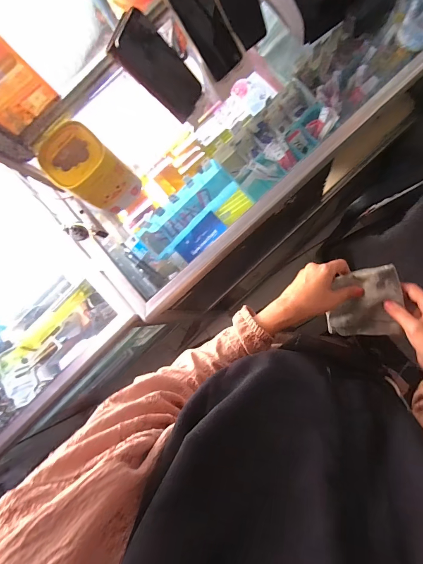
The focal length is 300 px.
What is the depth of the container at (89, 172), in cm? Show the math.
Edges: (48, 134), (126, 208)
Real size across the view ~ 20.0 cm
Size in pixels = sqrt((126 - 48)**2 + (208 - 134)**2) = 108 px
Depth = focal length * real size / size in pixels = 300 * 20.0 / 108 = 55.6 cm
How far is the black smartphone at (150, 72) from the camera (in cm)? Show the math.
Edges: (116, 26), (196, 106)
Real size across the view ~ 19.9 cm
Size in pixels = sqrt((196 - 116)**2 + (106 - 26)**2) = 113 px
Depth = focal length * real size / size in pixels = 300 * 19.9 / 113 = 52.8 cm
